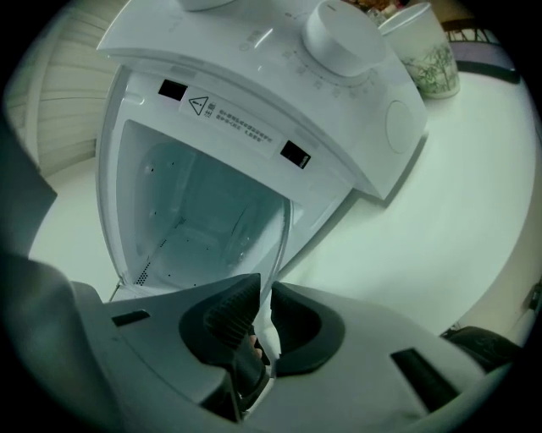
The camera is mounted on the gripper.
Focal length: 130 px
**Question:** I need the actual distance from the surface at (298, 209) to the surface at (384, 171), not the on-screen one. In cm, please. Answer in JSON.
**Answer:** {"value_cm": 7.9}

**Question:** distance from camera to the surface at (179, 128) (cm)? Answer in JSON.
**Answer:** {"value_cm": 7.1}

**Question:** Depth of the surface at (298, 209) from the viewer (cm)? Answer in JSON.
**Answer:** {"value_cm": 12.2}

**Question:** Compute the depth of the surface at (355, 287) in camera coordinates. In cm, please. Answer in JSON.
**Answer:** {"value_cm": 9.3}

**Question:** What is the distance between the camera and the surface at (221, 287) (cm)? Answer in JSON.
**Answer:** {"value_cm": 7.7}

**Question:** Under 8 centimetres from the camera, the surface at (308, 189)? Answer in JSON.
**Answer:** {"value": false}

